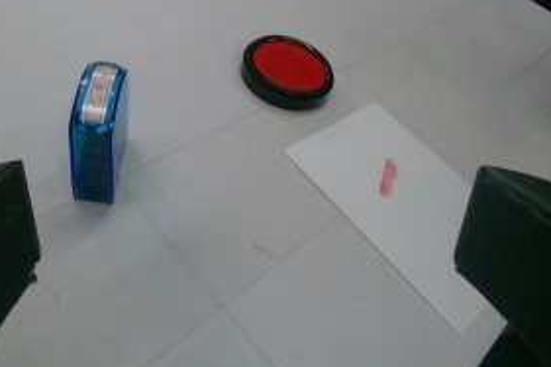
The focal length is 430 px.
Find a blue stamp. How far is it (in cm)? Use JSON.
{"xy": [97, 132], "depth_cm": 18.6}
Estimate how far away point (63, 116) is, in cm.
25.5
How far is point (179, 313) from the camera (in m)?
0.204
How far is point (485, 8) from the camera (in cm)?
46.2
